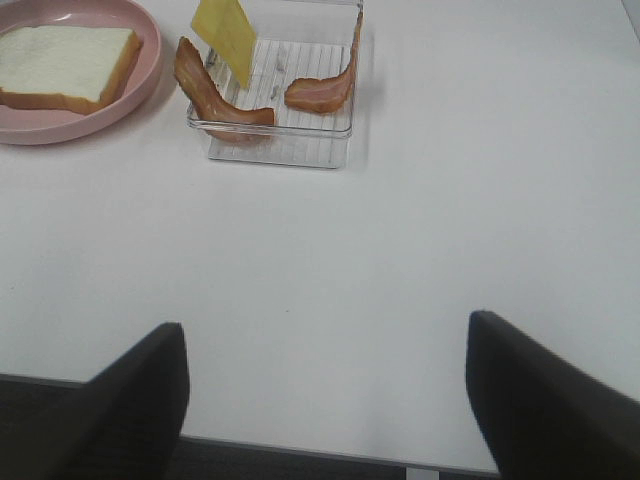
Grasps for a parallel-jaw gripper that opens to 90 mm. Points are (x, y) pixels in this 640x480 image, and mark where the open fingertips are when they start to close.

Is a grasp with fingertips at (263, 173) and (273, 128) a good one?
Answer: Yes

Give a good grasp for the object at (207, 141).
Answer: [[235, 160], [257, 98]]

